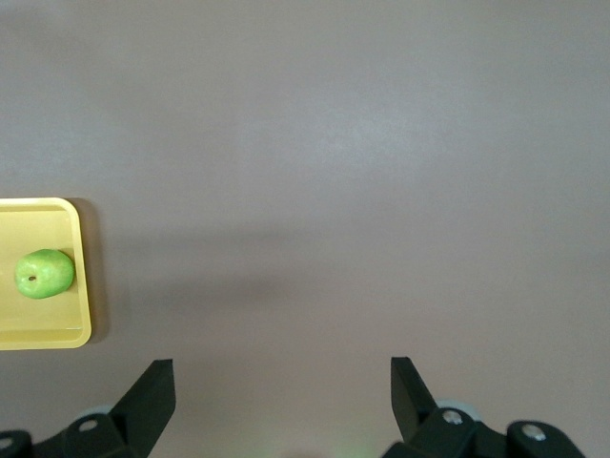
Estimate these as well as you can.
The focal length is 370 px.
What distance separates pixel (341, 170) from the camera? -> 625 millimeters
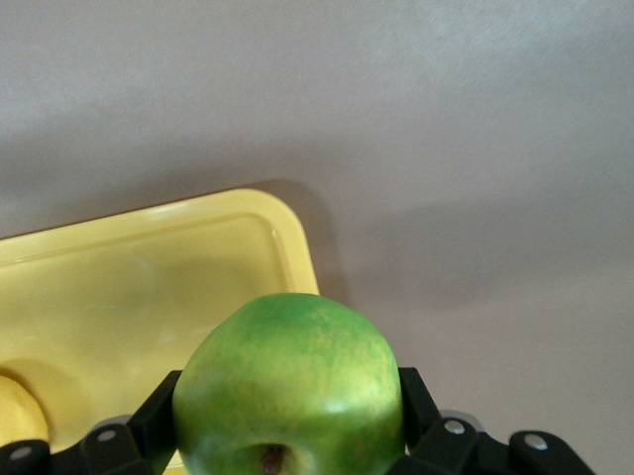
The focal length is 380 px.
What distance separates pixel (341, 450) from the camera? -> 112 millimeters
